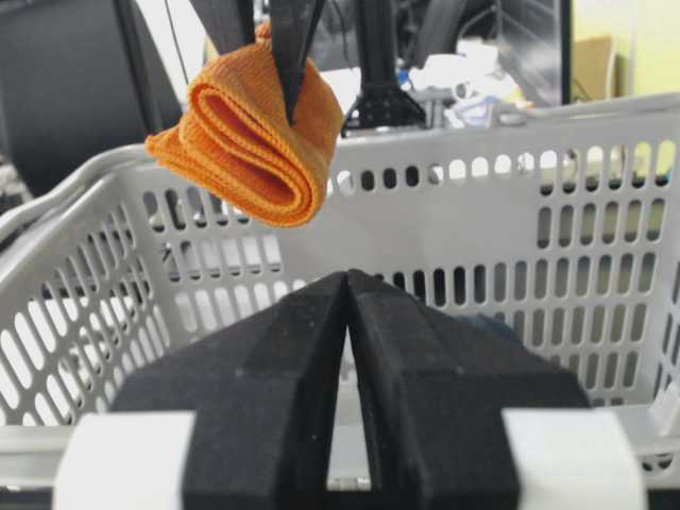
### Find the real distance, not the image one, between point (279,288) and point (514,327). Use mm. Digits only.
167

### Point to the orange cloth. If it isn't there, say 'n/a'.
(250,139)

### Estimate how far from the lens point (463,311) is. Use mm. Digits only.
475

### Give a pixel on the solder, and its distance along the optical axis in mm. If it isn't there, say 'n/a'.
n/a

